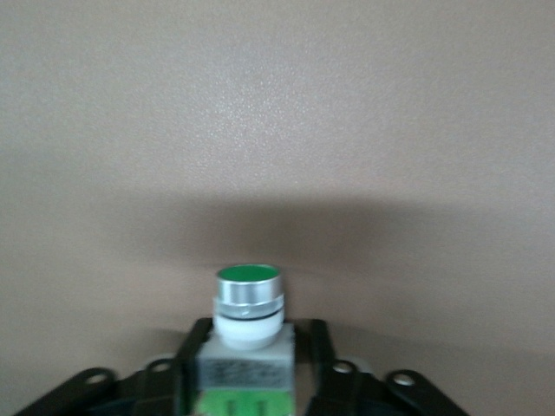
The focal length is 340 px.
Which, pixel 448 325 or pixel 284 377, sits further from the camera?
pixel 448 325

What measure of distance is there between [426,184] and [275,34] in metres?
0.090

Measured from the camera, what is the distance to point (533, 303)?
0.150 metres

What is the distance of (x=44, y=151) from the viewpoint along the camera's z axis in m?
0.147

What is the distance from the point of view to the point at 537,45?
0.446 ft

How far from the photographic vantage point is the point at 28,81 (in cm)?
14.4

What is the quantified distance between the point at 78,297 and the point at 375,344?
0.139 m

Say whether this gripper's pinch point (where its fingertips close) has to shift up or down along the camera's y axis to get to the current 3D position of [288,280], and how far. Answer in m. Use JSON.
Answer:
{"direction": "up", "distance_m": 0.031}

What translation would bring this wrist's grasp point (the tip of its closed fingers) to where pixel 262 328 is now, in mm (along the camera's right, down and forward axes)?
(3, -16, -30)

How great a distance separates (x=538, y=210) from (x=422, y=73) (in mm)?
78

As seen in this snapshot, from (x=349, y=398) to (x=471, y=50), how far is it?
140 mm

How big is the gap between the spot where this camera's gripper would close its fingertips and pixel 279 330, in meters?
0.025

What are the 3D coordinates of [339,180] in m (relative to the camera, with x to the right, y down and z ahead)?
(0.026, -0.013, 0.145)

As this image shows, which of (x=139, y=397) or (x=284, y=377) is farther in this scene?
(x=284, y=377)

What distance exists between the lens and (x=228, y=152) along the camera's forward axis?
145 millimetres

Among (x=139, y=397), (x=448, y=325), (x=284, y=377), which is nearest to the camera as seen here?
(x=139, y=397)

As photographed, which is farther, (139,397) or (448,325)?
(448,325)

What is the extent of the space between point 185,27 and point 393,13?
0.086 meters

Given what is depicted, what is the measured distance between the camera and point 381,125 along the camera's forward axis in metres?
0.142

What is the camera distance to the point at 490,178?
0.143 metres

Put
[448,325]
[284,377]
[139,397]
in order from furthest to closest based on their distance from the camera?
[448,325]
[284,377]
[139,397]

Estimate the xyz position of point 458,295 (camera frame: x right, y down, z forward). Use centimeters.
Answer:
(8.0, 3.7, 15.0)

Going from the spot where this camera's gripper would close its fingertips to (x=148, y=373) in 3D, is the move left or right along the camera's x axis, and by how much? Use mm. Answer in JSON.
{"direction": "left", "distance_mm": 34}

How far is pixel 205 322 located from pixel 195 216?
0.160 feet

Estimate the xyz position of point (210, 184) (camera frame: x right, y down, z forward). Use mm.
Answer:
(-30, -12, 147)

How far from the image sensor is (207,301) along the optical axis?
0.504ft

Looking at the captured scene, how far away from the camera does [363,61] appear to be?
0.139 metres
